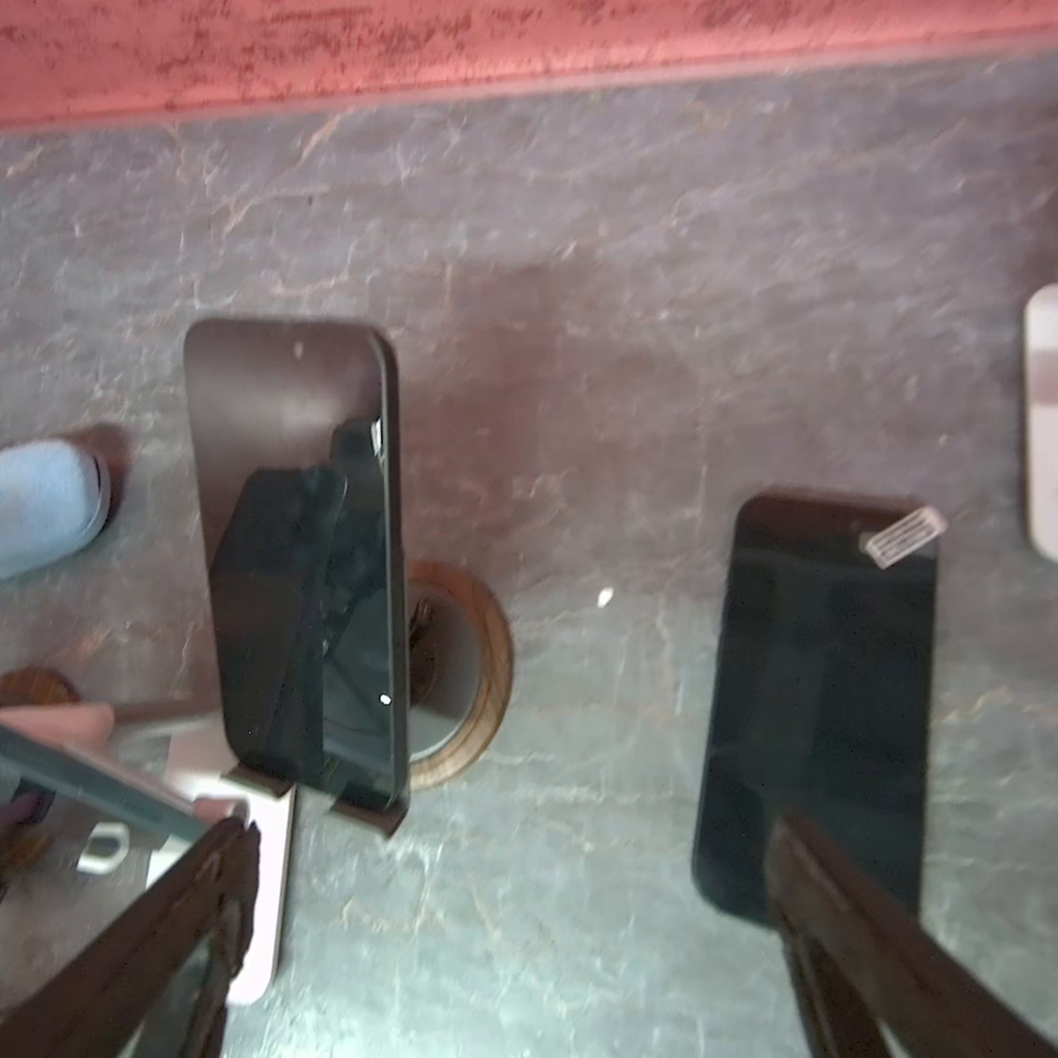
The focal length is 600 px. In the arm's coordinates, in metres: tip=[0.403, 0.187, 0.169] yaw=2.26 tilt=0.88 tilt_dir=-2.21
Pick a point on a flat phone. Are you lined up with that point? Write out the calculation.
Flat phone: at (817, 686)
Spot straight below the gripper: (605, 800)
Offset right in the image ≈ 0.082 m
Offset up in the image ≈ 0.037 m
Image right, in the arm's axes = (cos(yaw), sin(yaw)) = (cos(2.26), sin(2.26)) = (-0.636, 0.772)
Image up, in the arm's axes = (-sin(yaw), cos(yaw)) = (-0.772, -0.636)
Move = offset right × image right + offset up × image up = 0.082 × (-0.636, 0.772) + 0.037 × (-0.772, -0.636) = (-0.081, 0.040) m
New position = tip + move = (0.403, 0.187) + (-0.081, 0.040) = (0.322, 0.227) m
Length of the move = √((-0.081)² + 0.040²) = 0.090 m
Lined up (within 0.02 m)? 0.090 ≥ 0.02, so no
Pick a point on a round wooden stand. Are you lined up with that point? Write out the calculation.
Round wooden stand: at (460, 677)
Spot straight below the gripper: (605, 800)
Offset right in the image ≈ -0.055 m
Offset up in the image ≈ 0.044 m
Image right, in the arm's axes = (cos(yaw), sin(yaw)) = (cos(2.26), sin(2.26)) = (-0.636, 0.772)
Image up, in the arm's axes = (-sin(yaw), cos(yaw)) = (-0.772, -0.636)
Move = offset right × image right + offset up × image up = -0.055 × (-0.636, 0.772) + 0.044 × (-0.772, -0.636) = (0.001, -0.070) m
New position = tip + move = (0.403, 0.187) + (0.001, -0.070) = (0.404, 0.117) m
Length of the move = √(0.001² + (-0.070)²) = 0.070 m
Lined up (within 0.02 m)? 0.070 ≥ 0.02, so no
